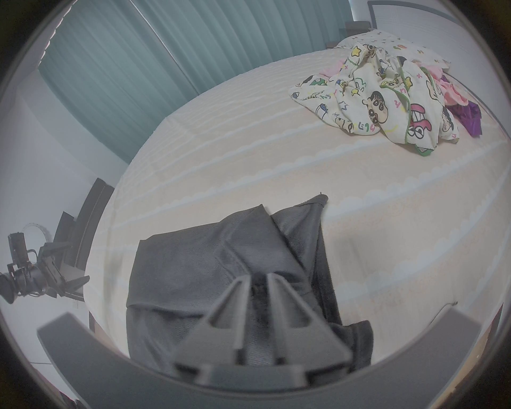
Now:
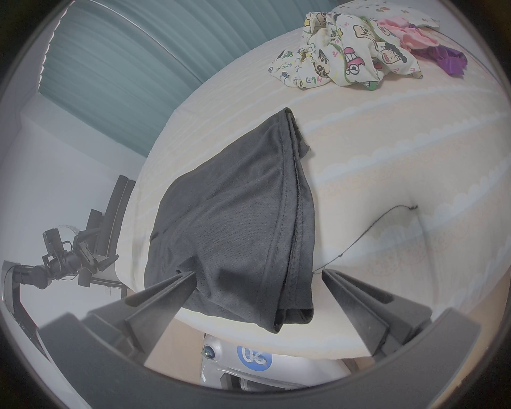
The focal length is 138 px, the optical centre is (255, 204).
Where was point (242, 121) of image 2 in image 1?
[266, 158]
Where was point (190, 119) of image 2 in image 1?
[184, 134]
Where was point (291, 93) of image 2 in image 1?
[334, 136]
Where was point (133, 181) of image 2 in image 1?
[111, 188]
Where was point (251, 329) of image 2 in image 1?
out of view
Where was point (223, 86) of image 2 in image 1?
[228, 102]
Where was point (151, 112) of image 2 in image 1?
[140, 116]
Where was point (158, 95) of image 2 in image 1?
[151, 98]
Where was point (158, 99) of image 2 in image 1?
[150, 103]
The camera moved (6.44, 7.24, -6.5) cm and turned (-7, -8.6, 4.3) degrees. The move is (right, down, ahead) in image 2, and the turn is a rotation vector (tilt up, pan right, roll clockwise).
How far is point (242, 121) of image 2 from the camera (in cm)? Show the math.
In image 1: (266, 158)
Lens distortion: too large to triangulate
Depth by eye: about 24.8 cm
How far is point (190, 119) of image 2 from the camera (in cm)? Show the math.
In image 1: (184, 134)
Lens distortion: too large to triangulate
Depth by eye: about 48.0 cm
